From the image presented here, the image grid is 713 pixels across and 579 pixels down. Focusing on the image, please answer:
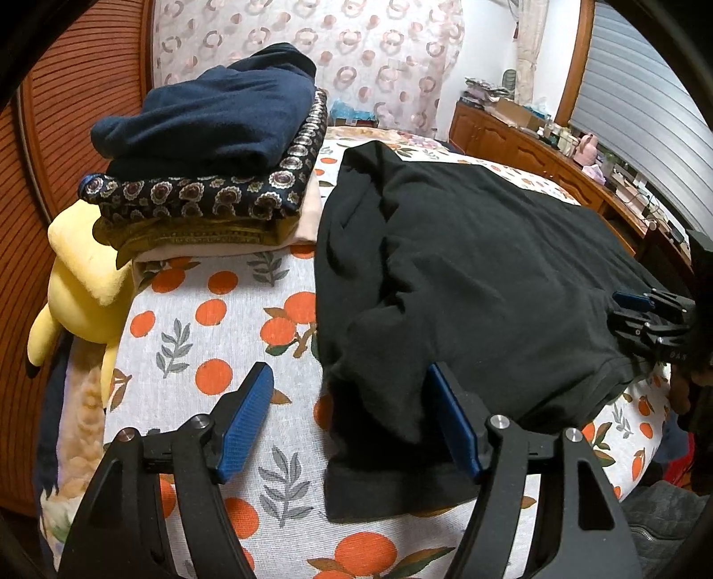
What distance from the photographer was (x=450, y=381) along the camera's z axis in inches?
3.80

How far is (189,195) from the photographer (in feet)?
0.418

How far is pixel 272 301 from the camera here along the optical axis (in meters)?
0.157

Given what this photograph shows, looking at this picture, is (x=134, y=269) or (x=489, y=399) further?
(x=134, y=269)

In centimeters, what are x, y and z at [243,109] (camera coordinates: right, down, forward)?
(-6.5, -11.4, 12.7)

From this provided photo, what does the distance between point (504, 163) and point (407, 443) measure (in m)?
1.932

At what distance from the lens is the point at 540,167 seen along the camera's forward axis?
116.9 centimetres

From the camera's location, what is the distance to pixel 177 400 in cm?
11.1

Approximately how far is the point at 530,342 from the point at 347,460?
12.2 cm

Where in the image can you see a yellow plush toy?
(84, 284)

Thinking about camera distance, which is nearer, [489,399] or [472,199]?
[489,399]

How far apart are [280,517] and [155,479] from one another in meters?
0.057

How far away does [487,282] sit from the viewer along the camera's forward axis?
0.537ft

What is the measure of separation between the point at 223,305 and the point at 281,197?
71 millimetres

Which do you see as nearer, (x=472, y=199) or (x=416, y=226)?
(x=416, y=226)

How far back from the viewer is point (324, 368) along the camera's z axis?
13.4 cm

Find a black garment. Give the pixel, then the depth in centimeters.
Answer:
(468, 276), 15.5 centimeters

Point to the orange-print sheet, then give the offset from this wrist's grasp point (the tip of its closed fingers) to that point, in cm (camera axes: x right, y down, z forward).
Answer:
(199,338), offset (-8.3, -1.3, 0.5)

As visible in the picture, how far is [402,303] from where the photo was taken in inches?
4.94

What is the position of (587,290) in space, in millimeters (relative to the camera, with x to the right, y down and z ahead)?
(210, -8, 177)
